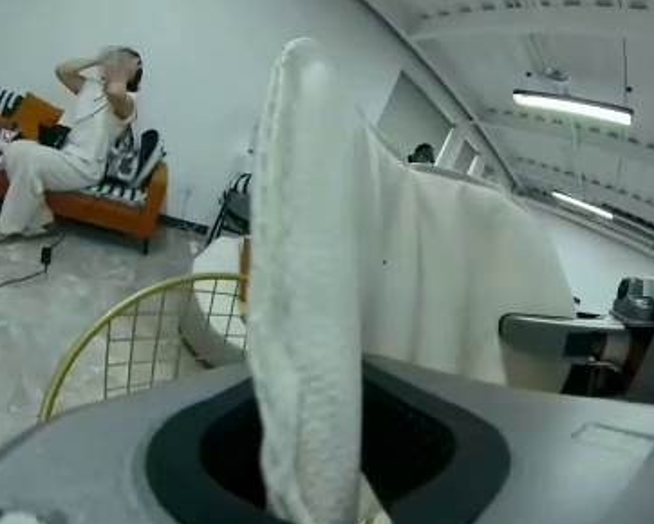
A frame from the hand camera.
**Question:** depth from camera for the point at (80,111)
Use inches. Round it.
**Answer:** around 41 inches

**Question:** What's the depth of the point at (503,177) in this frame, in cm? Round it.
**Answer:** around 478 centimetres

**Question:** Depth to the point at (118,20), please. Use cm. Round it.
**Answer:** around 116 centimetres

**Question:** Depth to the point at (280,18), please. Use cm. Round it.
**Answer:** around 173 centimetres

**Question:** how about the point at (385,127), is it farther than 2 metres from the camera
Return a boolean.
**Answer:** true

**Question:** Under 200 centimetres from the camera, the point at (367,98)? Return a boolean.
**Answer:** false

